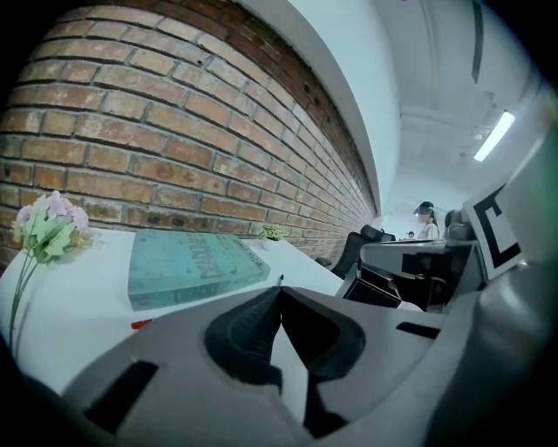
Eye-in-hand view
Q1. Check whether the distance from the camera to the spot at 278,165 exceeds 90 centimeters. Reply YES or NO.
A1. NO

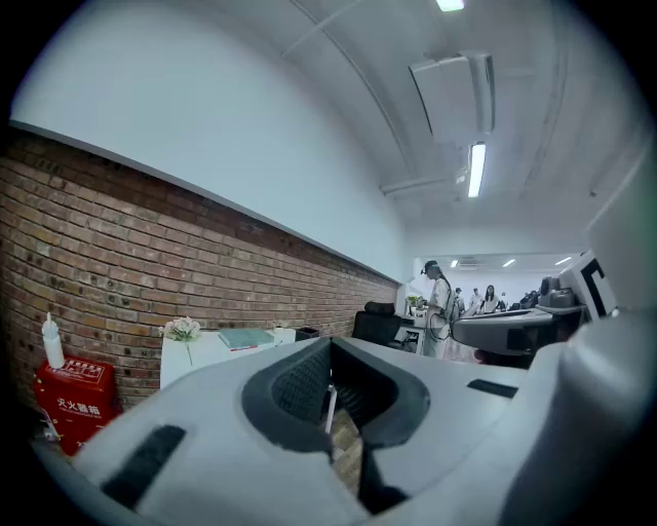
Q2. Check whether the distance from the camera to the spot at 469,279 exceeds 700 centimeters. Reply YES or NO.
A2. NO

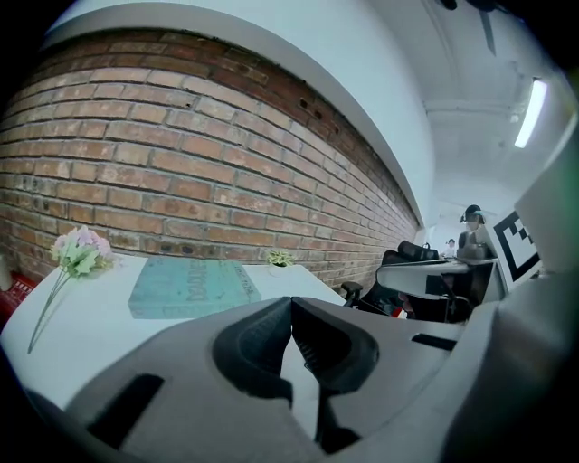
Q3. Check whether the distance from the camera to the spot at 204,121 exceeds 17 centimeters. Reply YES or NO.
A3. YES

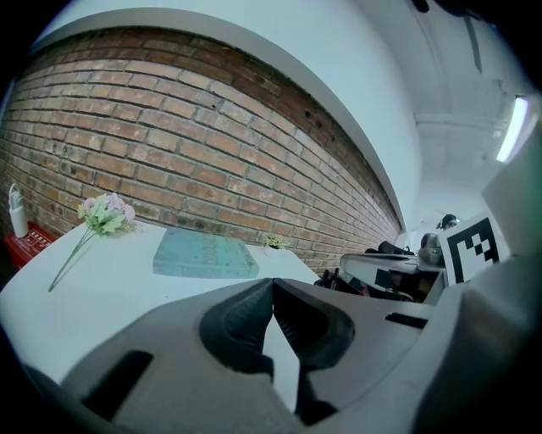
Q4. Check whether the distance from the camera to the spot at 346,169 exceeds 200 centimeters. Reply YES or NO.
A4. NO

